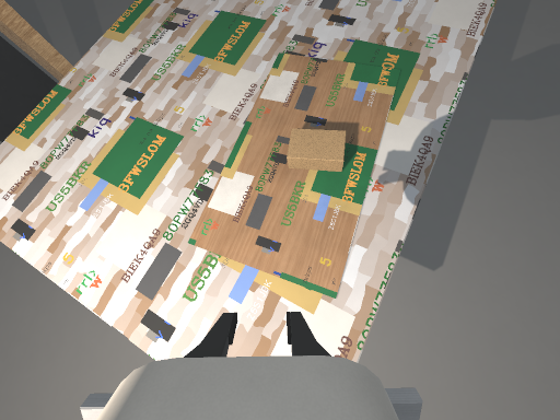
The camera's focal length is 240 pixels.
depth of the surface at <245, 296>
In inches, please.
About 12.2 inches.

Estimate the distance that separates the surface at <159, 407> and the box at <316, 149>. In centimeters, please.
About 30.7 centimeters.

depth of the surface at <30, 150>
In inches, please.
About 17.7 inches.

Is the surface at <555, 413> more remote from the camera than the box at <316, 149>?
Yes.

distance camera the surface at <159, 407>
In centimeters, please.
About 6.7 centimeters.

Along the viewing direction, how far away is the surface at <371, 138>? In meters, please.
About 0.357 meters.

